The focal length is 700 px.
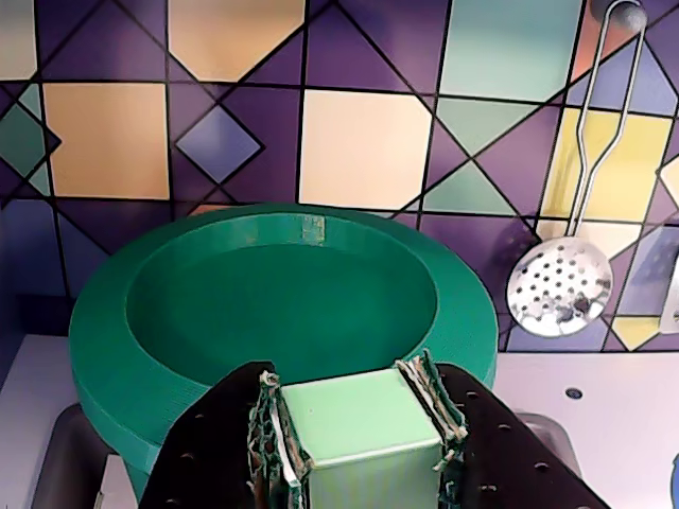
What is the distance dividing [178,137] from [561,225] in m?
0.20

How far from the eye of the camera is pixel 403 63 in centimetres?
32.0

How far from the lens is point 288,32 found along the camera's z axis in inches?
12.20

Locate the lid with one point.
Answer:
(288, 308)

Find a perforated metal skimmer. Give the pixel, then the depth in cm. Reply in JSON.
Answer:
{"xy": [558, 285], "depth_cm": 36.5}

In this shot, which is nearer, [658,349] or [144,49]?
[144,49]

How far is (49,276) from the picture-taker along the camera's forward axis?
1.218 feet

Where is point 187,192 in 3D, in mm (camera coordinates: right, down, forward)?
(-89, -30, 348)

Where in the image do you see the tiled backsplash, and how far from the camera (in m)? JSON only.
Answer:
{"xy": [361, 147], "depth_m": 0.340}

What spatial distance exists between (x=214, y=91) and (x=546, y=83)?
0.516 ft

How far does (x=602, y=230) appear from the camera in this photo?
0.37 meters

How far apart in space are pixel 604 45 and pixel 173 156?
0.699 ft

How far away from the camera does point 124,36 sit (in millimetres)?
309

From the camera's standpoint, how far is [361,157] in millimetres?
342

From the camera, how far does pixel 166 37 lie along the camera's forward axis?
0.31 m

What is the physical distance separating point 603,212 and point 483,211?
6.6 centimetres

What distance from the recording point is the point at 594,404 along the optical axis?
38.3cm

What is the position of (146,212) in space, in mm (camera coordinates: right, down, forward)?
(-111, -20, 352)
